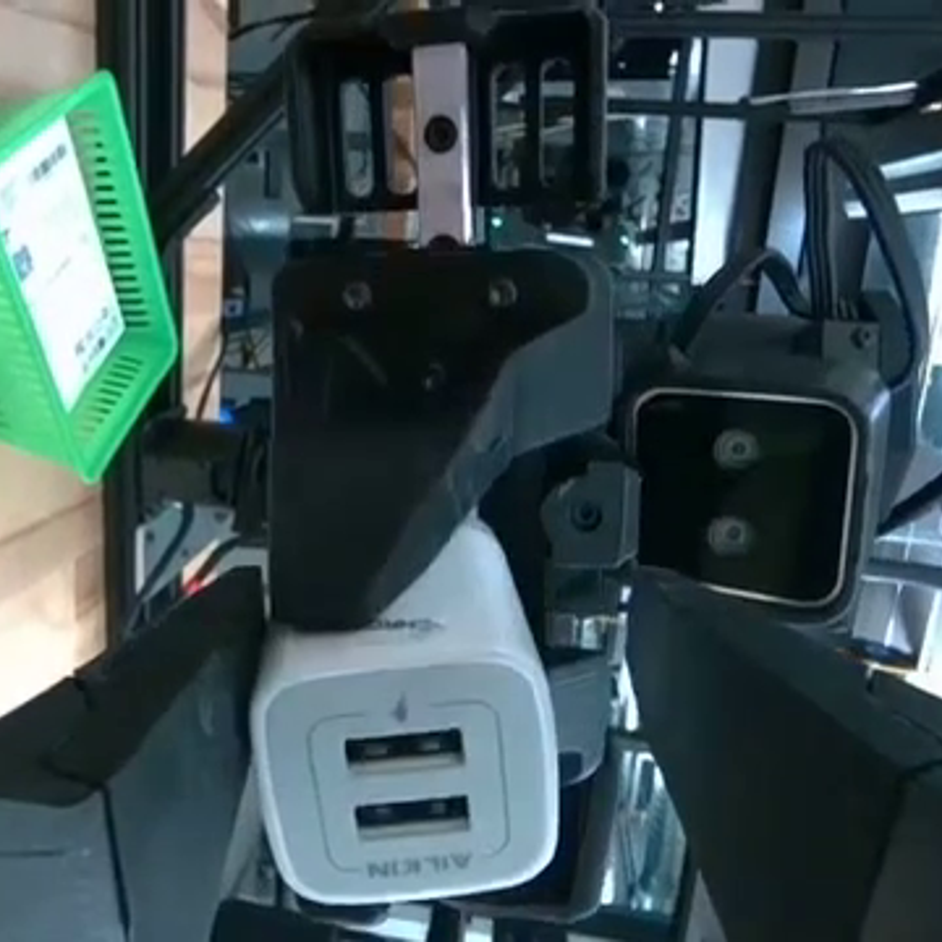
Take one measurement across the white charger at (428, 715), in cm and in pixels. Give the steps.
Actual size: about 3.1 cm
Opposite edges: (255, 750), (548, 691)
Apparent size = sqrt((548 - 255)^2 + (750 - 691)^2) = 299 px
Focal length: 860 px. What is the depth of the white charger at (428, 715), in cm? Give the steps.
Depth = focal length * actual size / apparent size = 860 * 3.1 / 299 = 8.9 cm
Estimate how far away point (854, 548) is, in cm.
16.7
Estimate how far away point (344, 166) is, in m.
0.163
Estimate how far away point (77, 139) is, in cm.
38.8
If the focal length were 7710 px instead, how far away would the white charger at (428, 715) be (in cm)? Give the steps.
Depth = focal length * actual size / apparent size = 7710 * 3.1 / 299 = 79.9 cm
